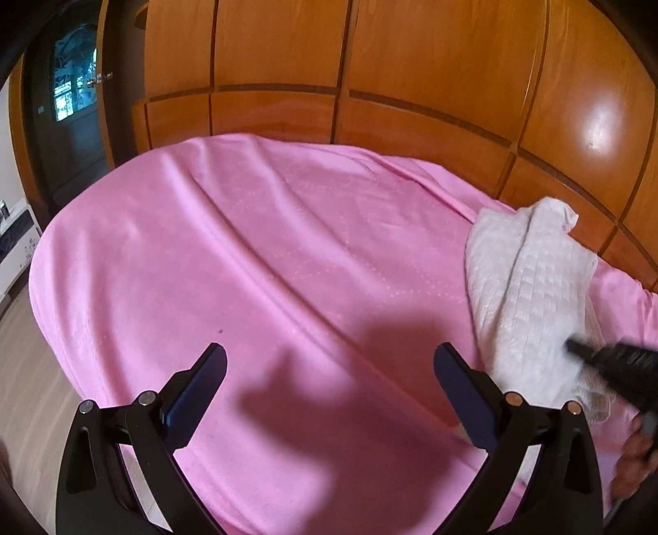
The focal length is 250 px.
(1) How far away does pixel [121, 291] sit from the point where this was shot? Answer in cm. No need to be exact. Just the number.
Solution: 19
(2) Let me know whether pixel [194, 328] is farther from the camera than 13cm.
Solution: Yep.
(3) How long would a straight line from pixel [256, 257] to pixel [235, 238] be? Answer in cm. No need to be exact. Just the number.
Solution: 4
